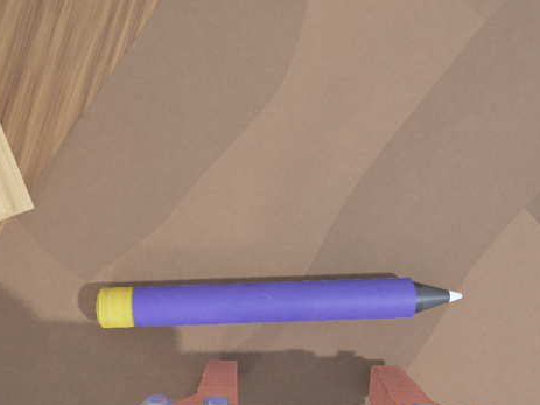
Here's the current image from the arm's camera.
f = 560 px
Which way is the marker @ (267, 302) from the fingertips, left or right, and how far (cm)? Close to 1.2 cm to the left.
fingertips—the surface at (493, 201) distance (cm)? 7.9 cm, roughly.
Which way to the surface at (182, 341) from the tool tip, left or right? For the surface at (182, 341), it's left.
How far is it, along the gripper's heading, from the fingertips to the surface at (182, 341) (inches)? I'd say 0.2 in.
